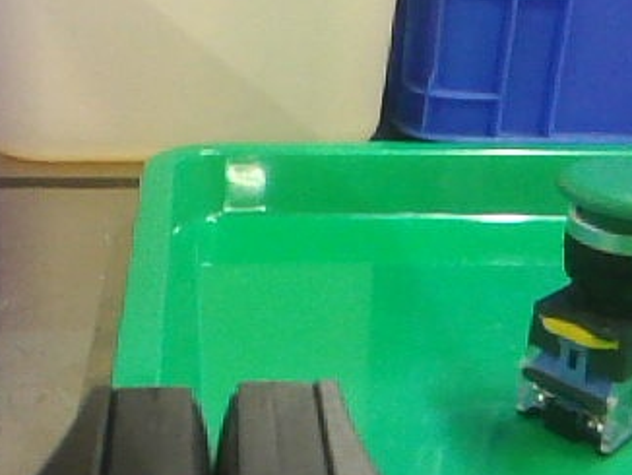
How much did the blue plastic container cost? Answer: I can't tell its price from the photo.
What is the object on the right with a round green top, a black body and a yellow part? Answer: It looks like a green push button switch.
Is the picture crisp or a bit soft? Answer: The picture is a bit soft and grainy.
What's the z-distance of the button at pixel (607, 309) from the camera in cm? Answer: 26.9
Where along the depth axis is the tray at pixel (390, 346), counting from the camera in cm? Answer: 33.2
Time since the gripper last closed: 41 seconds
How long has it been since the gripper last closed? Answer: 41 seconds
